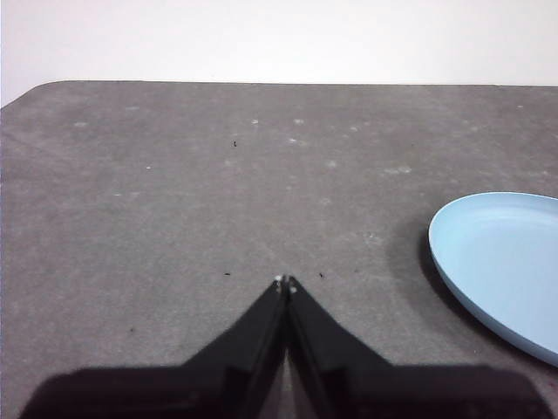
Checking the spot at 534,120 against the spot at 451,357, the one with less depth is the spot at 451,357.
As far as I can tell, the spot at 486,118 is 63.2 centimetres from the camera.
The spot at 150,354 is at a depth of 24.2 centimetres.
Measured from the camera, the spot at 340,402 is 5.8 centimetres away.
Measured from the camera, the spot at 122,196 is 38.8 centimetres away.
